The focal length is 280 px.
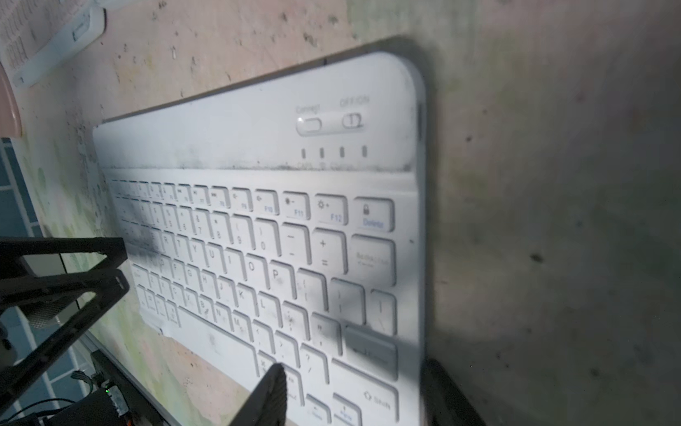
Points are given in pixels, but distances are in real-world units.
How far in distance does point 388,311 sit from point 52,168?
403 mm

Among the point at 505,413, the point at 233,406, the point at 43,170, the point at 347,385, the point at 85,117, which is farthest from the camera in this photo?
the point at 43,170

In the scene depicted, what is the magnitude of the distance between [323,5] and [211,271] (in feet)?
0.426

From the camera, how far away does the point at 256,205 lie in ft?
0.390

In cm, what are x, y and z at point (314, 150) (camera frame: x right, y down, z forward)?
(-0.8, -1.9, 9.4)

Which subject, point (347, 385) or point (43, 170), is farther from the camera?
point (43, 170)

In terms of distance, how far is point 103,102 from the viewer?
0.637ft

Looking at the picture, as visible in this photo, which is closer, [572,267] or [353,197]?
[572,267]

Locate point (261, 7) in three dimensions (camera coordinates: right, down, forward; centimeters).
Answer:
(-2.8, -6.8, 9.9)

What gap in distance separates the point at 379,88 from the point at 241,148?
6.5 centimetres

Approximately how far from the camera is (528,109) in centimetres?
6.3

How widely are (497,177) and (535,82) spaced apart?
0.068 ft

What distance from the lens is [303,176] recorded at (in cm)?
10.0

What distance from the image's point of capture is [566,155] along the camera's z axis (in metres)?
0.061

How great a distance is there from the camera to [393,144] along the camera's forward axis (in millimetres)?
79

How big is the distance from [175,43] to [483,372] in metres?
0.176

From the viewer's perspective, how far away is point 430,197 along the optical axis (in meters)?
0.080

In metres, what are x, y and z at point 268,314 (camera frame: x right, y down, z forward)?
(-0.034, 0.045, 0.133)

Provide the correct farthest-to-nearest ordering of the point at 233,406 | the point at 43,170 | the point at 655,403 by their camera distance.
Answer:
the point at 43,170, the point at 233,406, the point at 655,403

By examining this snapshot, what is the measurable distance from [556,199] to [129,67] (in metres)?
0.210

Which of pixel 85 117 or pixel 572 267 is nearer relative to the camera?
pixel 572 267

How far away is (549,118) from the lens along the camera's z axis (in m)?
0.061

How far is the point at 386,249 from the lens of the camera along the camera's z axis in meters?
0.088
